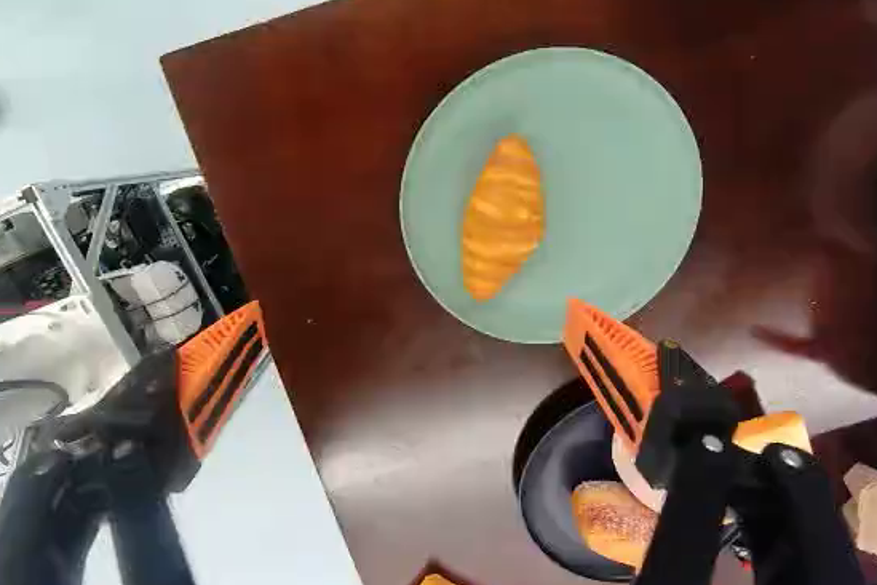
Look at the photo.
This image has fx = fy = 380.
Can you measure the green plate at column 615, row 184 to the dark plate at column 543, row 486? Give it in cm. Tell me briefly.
Around 33.1 cm, point to point.
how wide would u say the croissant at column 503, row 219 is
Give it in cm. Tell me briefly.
6.6 cm wide.
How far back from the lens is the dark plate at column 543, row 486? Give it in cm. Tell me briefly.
Estimated at 41.4 cm.
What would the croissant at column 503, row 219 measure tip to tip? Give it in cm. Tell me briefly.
Roughly 12.5 cm at its longest.
